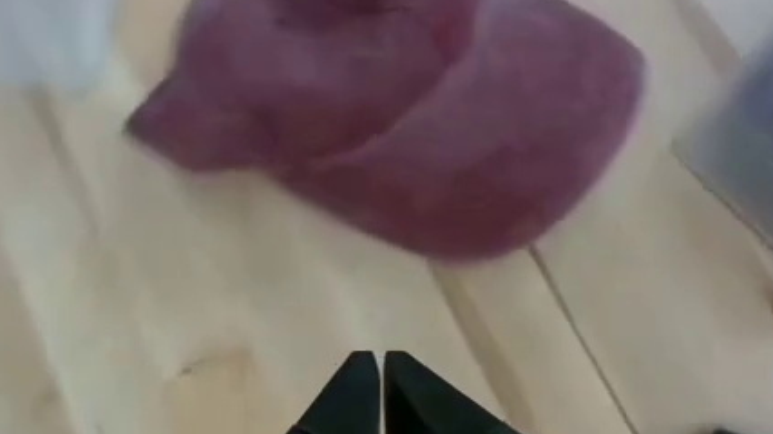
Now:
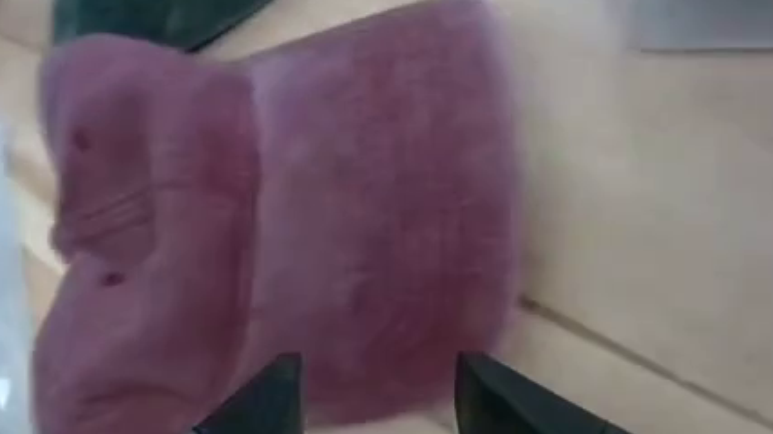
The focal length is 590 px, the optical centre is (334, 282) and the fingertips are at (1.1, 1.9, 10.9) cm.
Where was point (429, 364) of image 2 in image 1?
[464, 237]
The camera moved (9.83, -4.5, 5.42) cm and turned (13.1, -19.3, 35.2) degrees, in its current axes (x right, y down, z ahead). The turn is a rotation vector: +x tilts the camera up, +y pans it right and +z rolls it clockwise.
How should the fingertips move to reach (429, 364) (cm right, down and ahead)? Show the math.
Same point in image 1: (464, 237)
Lens distortion: small
Corrected for the turn = (464, 237) rotated by (-13.1, 19.3, -35.2) degrees = (667, 227)
Disparity in x = 667 - 429 = 238 px
Pixels from centre = 667 - 334 = 333 px
Depth = (focal length × move right - pixels from centre × move ahead) / disparity = (590 × 9.83 - 333 × 5.42) / 238 = (5799.7 - 1804.86) / 238 = 3994.84 / 238 = 16.8 cm
Right of the camera = (x - centre x) × depth / focal length = (429 - 334) × 16.8 / 590 = 2.7 cm
Down from the camera = (y - centre y) × depth / focal length = (364 - 282) × 16.8 / 590 = 2.3 cm
From the fingertips = (right, down, depth) - fingertips = (2.7, 2.3, 16.8) - (1.1, 1.9, 10.9) = (1.6, 0.4, 5.9) cm
Between the fingers? no
